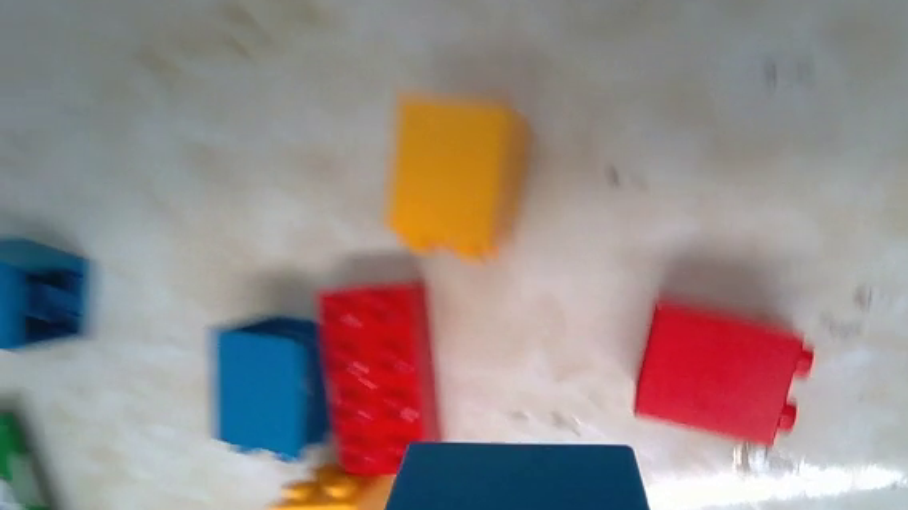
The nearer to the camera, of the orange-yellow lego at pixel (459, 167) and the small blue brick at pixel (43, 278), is the orange-yellow lego.
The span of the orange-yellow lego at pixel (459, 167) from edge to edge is 1.4 inches.
